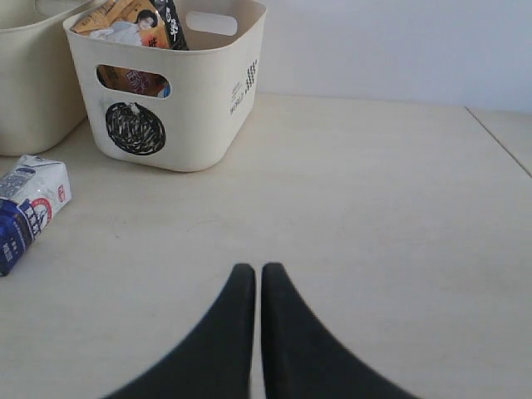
If you want to line up with the circle bin at x=211, y=78, is it a left or a right move? Reply in plain English.
Answer:
Left for the circle bin at x=211, y=78.
Up or down, and how much, to bring the fingers in line with the circle bin at x=211, y=78 in the wrist camera picture? Reply in plain English.
Answer:
Shift 0.028 metres up to line up.
Approach-axis distance from fingertips to the circle bin at x=211, y=78, please. Reply in plain English.
Answer:
0.306 metres or so.
